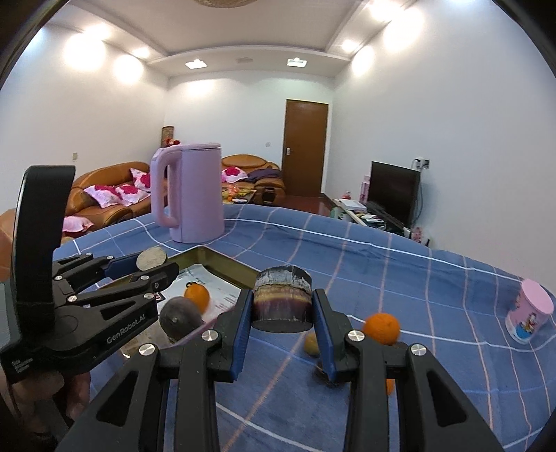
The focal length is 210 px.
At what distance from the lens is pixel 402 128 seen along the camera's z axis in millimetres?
1575

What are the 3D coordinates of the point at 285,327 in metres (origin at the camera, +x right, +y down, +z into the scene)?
(0.003, 0.046, 0.106)

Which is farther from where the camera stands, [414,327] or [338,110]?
[338,110]

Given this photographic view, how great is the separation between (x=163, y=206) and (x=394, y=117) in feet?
7.36

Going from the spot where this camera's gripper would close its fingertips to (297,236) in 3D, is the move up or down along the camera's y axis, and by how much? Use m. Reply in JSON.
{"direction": "up", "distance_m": 0.042}

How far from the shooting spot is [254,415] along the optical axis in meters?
0.14

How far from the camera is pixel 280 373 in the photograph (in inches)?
7.27

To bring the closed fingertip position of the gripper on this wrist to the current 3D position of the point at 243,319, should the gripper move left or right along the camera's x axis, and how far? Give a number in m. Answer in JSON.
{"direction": "left", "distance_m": 0.018}

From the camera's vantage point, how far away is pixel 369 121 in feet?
7.37

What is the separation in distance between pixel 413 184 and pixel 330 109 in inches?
132.51

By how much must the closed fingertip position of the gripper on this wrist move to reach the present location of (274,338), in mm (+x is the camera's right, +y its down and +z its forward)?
(-8, 79, 100)

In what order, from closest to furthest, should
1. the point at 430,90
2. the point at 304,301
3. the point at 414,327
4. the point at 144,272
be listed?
the point at 304,301 < the point at 144,272 < the point at 414,327 < the point at 430,90

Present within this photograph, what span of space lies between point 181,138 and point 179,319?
183.86 inches

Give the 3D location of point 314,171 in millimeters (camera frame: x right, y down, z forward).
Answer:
(712, -1417, 4285)

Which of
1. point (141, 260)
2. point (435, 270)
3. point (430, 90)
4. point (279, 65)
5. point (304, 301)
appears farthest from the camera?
point (279, 65)

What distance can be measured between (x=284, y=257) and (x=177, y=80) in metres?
5.04

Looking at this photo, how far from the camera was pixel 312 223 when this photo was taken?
450mm

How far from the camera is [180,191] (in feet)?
1.31

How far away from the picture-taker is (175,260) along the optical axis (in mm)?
302

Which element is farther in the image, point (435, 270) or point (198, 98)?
point (198, 98)

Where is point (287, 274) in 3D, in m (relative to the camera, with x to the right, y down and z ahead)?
(0.004, 0.019, 0.111)

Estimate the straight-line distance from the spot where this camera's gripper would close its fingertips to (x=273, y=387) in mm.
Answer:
113

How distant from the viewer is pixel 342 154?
332.5 centimetres

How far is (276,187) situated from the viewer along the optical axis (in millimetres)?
3312

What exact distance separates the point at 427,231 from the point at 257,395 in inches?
65.28

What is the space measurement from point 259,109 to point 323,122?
1332 millimetres

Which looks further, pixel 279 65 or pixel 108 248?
pixel 279 65
